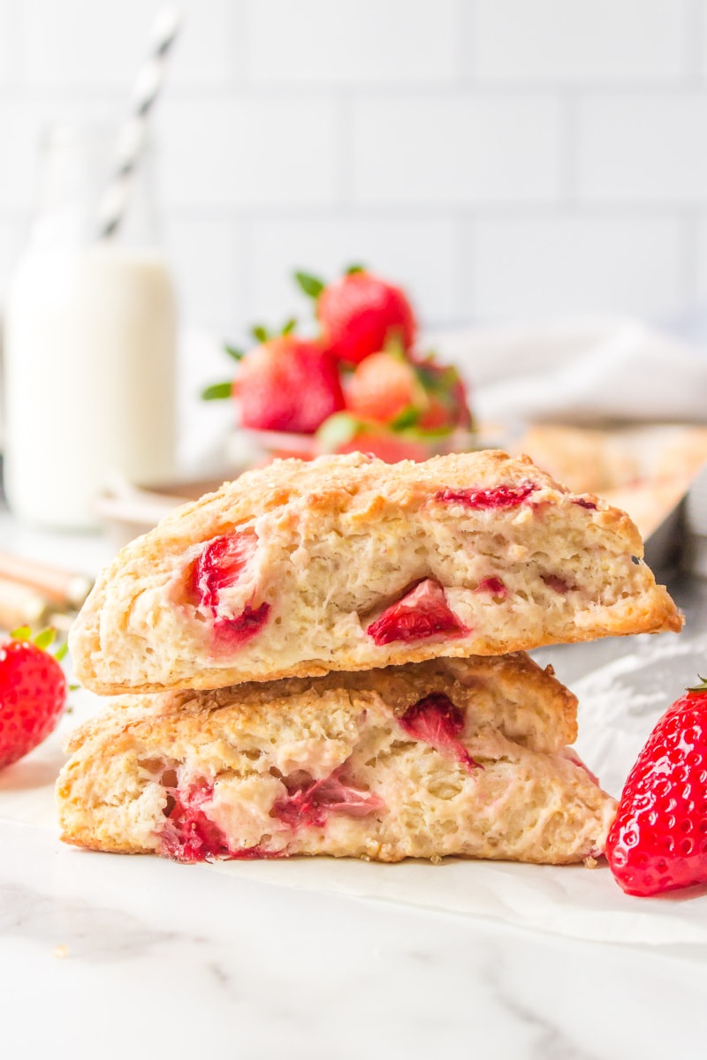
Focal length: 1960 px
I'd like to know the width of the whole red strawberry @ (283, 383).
Close to 3.3 cm.
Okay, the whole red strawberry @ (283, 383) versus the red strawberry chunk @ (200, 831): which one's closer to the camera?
It's the red strawberry chunk.
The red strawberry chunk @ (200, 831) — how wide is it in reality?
2.0 cm or so.
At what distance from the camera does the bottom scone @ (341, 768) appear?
Close to 34.1 cm.
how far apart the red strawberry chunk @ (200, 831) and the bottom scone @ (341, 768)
Roughly 2.7 cm.
